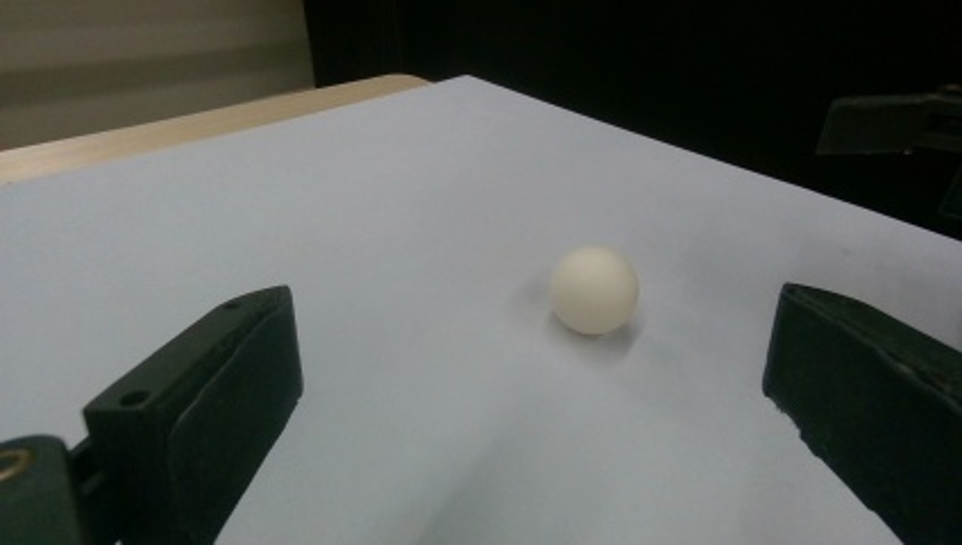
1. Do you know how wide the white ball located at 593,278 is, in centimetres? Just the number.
3.8
